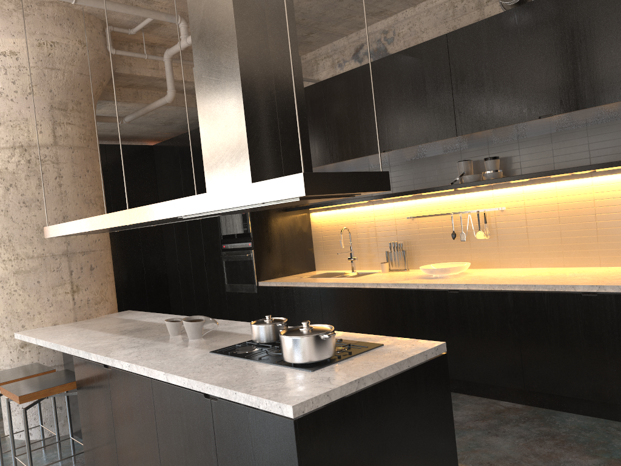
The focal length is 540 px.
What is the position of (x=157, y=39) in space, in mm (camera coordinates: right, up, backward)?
(-1585, 2008, -5590)

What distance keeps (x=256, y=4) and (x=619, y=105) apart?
2647 mm

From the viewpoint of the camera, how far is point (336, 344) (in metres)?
2.78

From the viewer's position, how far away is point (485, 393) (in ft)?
14.6

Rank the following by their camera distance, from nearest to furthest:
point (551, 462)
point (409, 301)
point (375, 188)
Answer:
1. point (375, 188)
2. point (551, 462)
3. point (409, 301)

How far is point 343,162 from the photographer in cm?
545

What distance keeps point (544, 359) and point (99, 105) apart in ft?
16.9

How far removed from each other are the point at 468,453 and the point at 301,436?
200 centimetres

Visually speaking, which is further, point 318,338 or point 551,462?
point 551,462

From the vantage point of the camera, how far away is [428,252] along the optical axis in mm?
5917

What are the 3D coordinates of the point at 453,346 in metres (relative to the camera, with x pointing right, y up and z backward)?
(1.23, -0.97, -4.61)

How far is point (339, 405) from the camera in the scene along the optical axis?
209 cm

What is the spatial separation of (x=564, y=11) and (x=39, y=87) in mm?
4195

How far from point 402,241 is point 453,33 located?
2.49m

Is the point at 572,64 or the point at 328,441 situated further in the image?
the point at 572,64

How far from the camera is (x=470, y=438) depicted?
3704mm

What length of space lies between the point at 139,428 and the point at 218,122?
1.66 meters

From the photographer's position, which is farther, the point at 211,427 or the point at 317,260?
the point at 317,260

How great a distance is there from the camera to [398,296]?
197 inches

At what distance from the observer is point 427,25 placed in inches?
224

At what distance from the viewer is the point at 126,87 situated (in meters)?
5.99

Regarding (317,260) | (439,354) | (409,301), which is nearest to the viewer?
(439,354)

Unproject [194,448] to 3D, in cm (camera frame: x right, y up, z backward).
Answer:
(-53, -98, -246)
